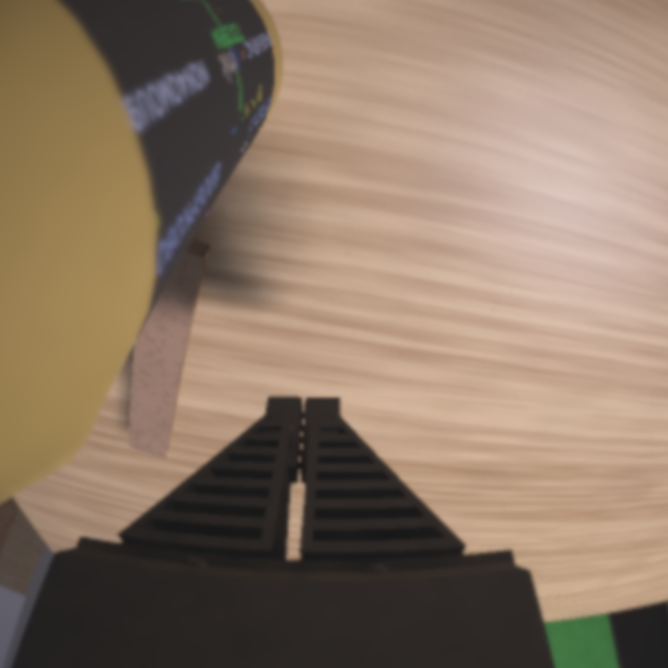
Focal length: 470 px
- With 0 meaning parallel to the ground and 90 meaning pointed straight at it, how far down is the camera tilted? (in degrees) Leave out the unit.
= 50
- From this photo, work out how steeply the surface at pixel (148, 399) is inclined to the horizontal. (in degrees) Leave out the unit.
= 0
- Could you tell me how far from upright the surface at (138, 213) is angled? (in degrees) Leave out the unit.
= 0
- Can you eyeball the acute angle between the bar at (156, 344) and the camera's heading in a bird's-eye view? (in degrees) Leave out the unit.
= 18
